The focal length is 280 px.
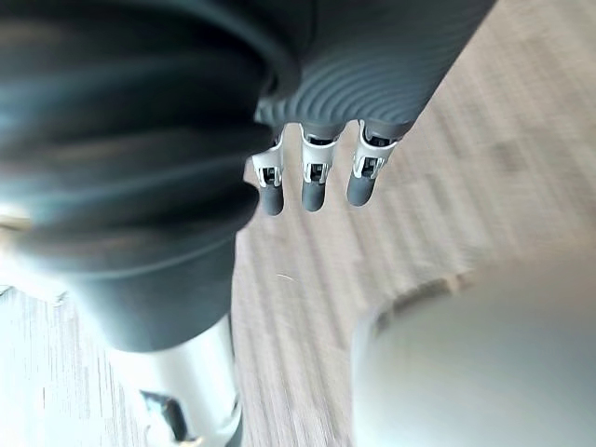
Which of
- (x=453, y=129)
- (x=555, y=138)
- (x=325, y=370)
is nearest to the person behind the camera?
(x=555, y=138)

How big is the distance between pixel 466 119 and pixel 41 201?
0.64 metres

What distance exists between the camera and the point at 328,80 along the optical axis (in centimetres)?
7.3

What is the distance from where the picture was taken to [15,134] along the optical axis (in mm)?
42

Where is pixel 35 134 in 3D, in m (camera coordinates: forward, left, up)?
(0.043, 0.039, 0.015)

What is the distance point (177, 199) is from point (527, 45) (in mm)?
693

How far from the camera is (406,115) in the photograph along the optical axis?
0.10 meters

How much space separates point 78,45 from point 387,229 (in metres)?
0.61

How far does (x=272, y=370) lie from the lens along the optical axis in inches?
29.05

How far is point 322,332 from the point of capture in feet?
2.20

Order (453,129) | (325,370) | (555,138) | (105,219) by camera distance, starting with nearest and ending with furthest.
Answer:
(105,219) → (555,138) → (453,129) → (325,370)

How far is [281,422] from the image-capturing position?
0.70 meters

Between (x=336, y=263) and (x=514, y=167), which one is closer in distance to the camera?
(x=514, y=167)

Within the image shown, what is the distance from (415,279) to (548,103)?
36.8 centimetres

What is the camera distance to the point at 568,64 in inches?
17.78

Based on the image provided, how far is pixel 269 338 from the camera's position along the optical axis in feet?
2.47

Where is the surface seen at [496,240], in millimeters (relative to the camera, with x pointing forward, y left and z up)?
(480, -347, -9)

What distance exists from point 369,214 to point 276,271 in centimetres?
28.8

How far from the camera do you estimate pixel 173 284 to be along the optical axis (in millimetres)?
60

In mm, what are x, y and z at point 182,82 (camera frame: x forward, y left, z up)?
(46, 18, 25)

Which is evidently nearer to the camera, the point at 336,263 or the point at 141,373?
the point at 141,373

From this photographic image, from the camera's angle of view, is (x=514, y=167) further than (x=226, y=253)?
Yes

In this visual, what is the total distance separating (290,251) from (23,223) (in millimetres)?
691
